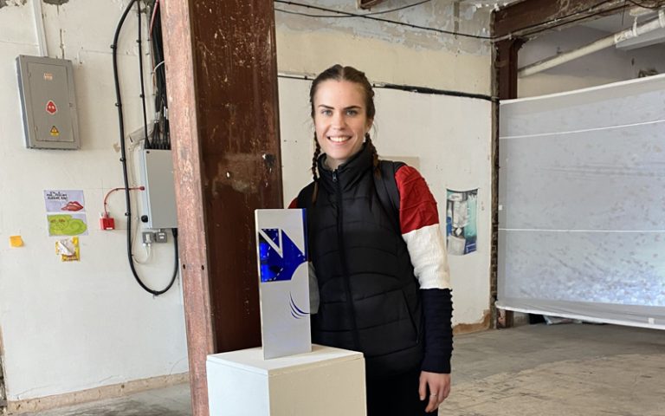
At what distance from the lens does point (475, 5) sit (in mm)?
4328

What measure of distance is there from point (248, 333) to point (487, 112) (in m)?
4.00

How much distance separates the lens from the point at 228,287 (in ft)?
3.41

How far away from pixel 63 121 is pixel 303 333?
2.47 m

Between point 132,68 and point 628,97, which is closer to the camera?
point 132,68

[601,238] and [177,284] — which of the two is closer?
[177,284]

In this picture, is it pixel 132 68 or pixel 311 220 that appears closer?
pixel 311 220

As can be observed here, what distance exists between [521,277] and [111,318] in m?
3.44

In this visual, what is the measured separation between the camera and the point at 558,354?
3.66m

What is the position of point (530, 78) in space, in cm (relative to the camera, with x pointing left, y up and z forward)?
(-194, 127, 477)

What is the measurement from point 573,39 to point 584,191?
180 centimetres

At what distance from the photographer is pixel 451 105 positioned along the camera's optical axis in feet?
14.1

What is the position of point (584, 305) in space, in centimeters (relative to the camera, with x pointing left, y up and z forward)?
(-214, -83, 413)

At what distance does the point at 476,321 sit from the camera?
14.9 ft

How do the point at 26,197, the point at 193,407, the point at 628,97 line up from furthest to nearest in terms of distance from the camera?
1. the point at 628,97
2. the point at 26,197
3. the point at 193,407

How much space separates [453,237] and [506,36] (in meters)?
1.90

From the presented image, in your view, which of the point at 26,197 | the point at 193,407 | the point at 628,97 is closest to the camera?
the point at 193,407

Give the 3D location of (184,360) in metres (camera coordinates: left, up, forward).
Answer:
(0.99, -1.02, 3.26)

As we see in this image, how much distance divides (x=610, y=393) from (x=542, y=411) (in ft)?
1.78

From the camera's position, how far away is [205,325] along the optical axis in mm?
1036

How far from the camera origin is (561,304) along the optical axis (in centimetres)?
426

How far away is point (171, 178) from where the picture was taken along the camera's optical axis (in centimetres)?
309

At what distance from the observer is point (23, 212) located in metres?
2.79
